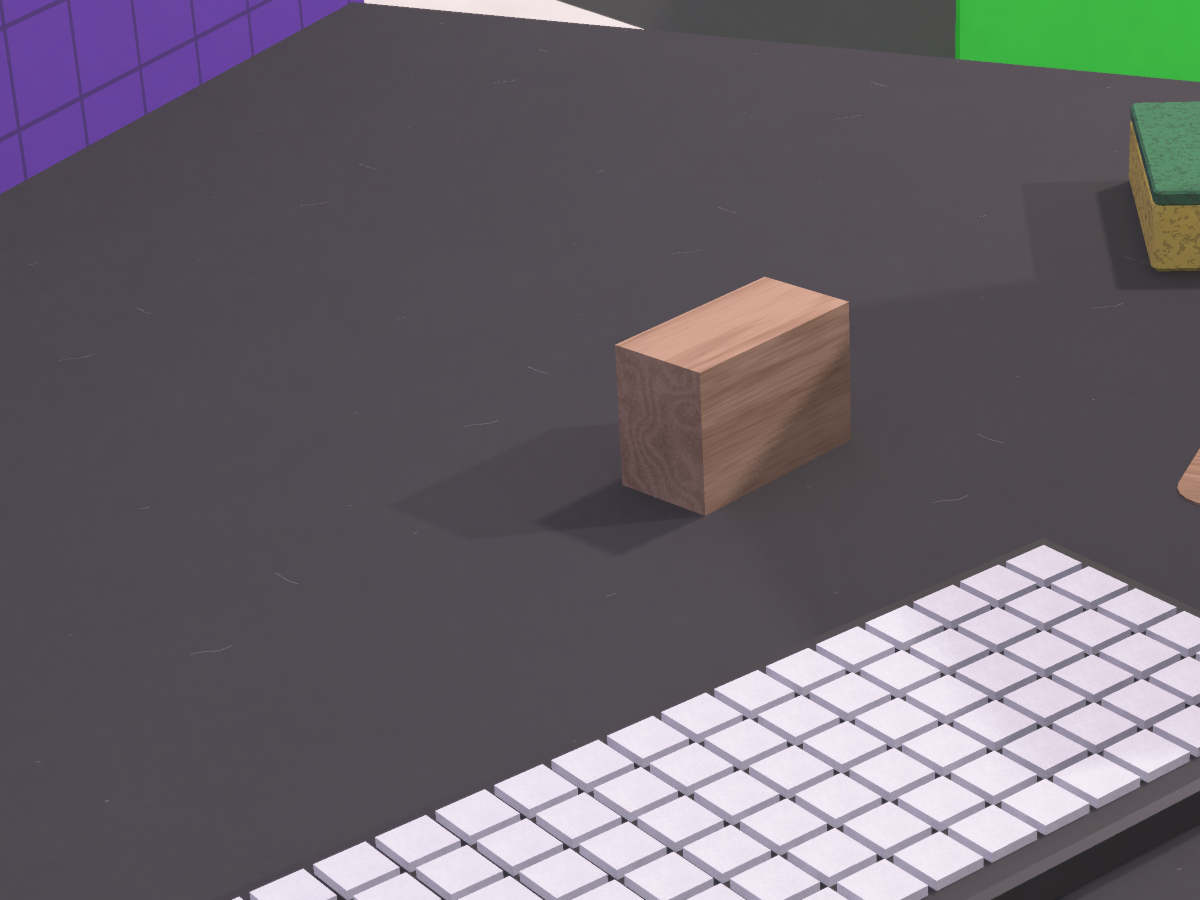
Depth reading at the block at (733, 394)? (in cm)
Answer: It's 93.5 cm away.
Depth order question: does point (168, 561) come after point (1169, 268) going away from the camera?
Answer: No
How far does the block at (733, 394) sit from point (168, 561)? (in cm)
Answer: About 19.2 cm.
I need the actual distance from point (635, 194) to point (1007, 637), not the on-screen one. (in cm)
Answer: Around 44.2 cm.
